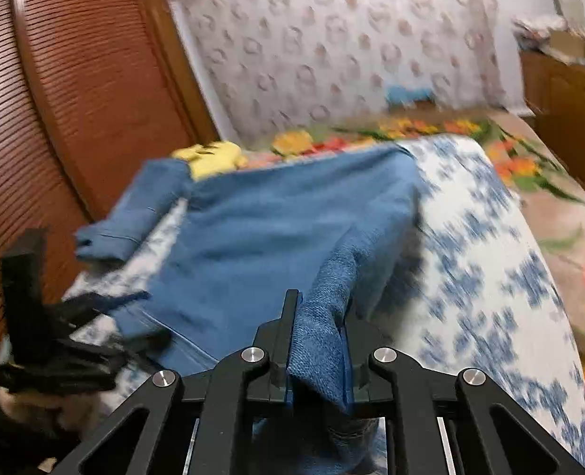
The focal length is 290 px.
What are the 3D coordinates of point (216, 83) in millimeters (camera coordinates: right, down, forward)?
(-629, -1226, 2164)

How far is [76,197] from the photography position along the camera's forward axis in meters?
0.85

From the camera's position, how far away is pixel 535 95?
1.31 m

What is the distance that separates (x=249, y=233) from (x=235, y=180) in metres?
0.09

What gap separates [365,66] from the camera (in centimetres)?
181.0

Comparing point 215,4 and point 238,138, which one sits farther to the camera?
point 238,138

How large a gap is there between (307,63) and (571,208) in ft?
6.24

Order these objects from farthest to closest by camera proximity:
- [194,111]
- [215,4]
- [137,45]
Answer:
[215,4] → [194,111] → [137,45]

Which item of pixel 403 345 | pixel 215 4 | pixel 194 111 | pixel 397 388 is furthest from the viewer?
pixel 215 4

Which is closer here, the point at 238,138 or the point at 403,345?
the point at 403,345

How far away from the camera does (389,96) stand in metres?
1.82

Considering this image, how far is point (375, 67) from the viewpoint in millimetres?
1796

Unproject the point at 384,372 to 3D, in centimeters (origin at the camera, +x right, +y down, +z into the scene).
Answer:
(2.5, 3.7, 7.5)

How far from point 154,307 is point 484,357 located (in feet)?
0.98

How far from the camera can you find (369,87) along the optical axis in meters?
1.89

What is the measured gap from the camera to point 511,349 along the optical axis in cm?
17.0

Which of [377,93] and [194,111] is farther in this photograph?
[377,93]

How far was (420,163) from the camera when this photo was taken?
1.267ft

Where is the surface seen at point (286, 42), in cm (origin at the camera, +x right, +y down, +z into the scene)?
(-6.5, -137.9, 183.7)

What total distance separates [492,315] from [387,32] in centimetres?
206.8

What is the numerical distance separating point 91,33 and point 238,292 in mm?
1280

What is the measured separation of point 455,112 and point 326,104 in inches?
40.88

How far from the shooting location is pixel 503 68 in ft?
4.77
